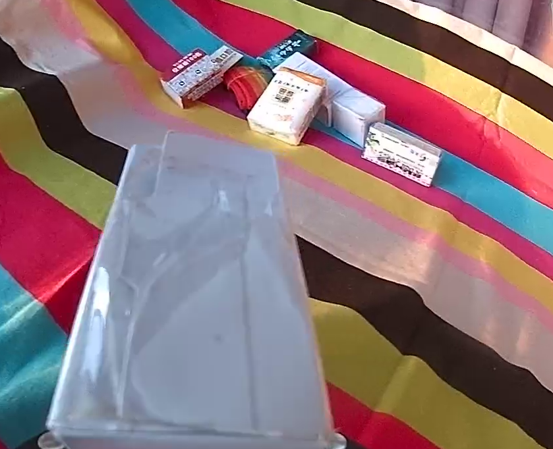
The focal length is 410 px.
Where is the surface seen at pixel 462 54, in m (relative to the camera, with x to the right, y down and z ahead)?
(0.245, -0.219, 0.450)

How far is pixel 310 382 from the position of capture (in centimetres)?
7.0

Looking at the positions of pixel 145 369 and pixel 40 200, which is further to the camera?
pixel 40 200

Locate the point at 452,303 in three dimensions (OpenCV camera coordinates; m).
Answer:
(0.130, 0.052, 0.272)

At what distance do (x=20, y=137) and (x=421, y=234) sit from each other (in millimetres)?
364

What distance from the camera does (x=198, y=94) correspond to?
436 mm

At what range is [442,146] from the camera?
45.5 cm

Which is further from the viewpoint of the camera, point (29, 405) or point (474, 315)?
point (474, 315)

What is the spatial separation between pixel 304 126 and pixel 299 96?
31 mm

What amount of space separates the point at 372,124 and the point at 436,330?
23.3 centimetres

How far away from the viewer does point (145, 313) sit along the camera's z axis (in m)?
0.07

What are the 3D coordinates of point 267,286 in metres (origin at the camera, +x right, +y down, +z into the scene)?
(-0.002, 0.013, 0.084)

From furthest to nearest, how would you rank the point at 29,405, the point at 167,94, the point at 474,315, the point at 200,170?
1. the point at 167,94
2. the point at 474,315
3. the point at 29,405
4. the point at 200,170

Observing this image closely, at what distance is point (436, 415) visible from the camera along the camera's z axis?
0.20 meters

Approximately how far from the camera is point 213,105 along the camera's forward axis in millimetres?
450

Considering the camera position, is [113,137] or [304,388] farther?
[113,137]

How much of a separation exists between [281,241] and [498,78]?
0.48 m

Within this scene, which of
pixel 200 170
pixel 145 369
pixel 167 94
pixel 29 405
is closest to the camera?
pixel 145 369

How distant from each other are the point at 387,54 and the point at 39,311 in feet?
1.57

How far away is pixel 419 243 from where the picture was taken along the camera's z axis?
319mm

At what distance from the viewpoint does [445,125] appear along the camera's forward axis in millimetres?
455

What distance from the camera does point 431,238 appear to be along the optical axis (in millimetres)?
327
